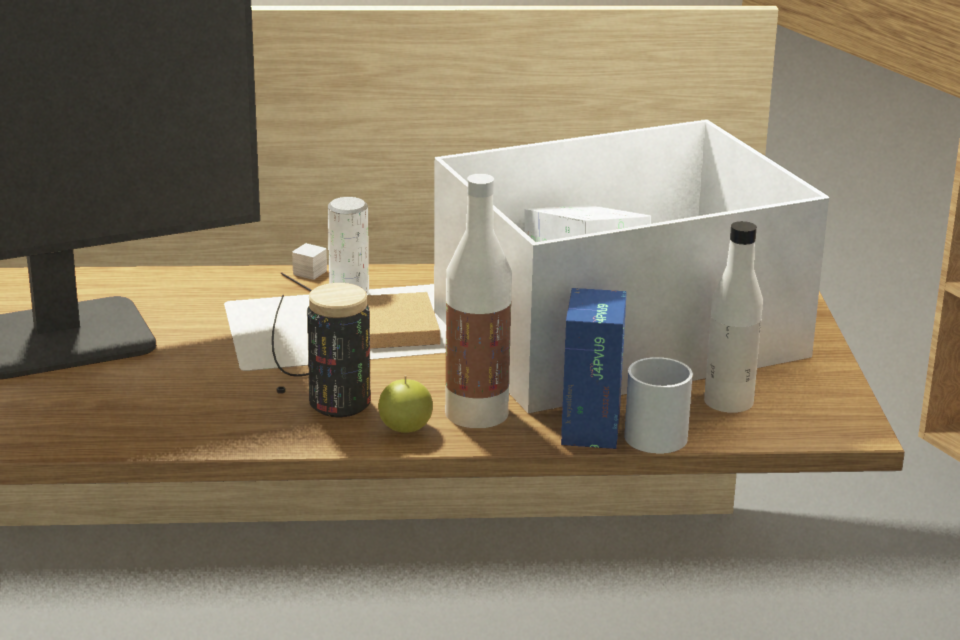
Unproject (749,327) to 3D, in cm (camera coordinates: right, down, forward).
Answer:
(31.8, 0.9, 213.4)

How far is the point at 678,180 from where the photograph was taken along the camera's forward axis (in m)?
2.48

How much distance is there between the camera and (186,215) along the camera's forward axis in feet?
7.63

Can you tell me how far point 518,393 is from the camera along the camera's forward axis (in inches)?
86.11

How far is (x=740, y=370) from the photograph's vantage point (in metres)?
2.16

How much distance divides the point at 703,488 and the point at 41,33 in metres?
1.50

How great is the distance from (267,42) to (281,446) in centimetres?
88.5

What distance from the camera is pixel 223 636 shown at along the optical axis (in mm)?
2835

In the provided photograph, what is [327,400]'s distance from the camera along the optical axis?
214.1 cm

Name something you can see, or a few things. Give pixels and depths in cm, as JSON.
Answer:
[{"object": "box", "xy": [593, 367], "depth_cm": 205.5}, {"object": "cube", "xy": [309, 261], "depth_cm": 249.7}]

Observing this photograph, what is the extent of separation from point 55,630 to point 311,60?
0.98 m

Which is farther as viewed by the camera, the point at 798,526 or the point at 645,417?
the point at 798,526

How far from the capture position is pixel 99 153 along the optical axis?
7.358 ft

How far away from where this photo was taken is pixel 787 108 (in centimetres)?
512.7

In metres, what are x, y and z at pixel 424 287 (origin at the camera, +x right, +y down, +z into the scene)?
(-0.076, -0.045, 2.486)

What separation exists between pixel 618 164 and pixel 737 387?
41.0 cm

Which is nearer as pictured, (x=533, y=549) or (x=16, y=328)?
(x=16, y=328)

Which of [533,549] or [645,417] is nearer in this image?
[645,417]
